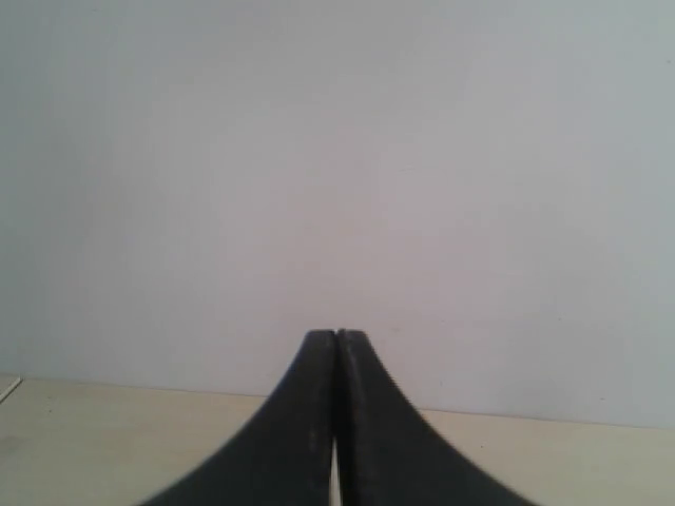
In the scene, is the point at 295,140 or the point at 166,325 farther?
the point at 166,325

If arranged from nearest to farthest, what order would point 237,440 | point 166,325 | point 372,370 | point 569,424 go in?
point 237,440
point 372,370
point 166,325
point 569,424

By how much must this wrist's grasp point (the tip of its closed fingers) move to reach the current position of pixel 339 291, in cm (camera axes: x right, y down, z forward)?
(0.3, 5.3, 58.9)

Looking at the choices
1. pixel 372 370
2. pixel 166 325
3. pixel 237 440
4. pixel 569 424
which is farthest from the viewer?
pixel 569 424

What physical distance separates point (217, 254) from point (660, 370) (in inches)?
26.03

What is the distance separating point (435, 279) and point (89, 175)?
0.464 m

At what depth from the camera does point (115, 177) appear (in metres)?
0.648

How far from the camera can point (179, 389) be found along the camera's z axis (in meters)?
0.757

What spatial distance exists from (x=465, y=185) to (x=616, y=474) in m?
0.430

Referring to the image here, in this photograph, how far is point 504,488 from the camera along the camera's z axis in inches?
2.44

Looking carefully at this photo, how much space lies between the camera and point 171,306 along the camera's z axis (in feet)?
2.333

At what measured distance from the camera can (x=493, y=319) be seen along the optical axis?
731mm

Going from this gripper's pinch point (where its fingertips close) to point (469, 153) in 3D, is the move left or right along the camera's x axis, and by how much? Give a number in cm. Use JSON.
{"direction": "right", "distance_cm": 16.5}

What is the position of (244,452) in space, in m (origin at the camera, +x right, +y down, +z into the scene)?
(-0.012, 0.030, 0.070)

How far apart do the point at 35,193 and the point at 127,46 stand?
0.725 ft

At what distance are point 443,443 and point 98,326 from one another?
739mm

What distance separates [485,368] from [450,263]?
182 mm

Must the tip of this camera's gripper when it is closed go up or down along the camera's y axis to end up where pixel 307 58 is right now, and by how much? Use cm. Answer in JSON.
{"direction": "up", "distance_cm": 22.9}

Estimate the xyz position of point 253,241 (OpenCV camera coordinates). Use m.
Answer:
(-0.107, 0.016, 0.680)

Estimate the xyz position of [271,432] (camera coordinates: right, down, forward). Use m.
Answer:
(-0.009, 0.029, 0.076)

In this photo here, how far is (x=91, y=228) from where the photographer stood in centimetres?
67.1

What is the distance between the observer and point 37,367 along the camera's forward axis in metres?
0.743

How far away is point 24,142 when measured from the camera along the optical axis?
630 millimetres

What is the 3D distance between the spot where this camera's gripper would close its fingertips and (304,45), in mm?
537

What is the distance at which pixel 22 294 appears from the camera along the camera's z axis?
0.702 meters

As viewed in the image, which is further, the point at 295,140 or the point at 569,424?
the point at 569,424

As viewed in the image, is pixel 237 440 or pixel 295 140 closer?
pixel 237 440
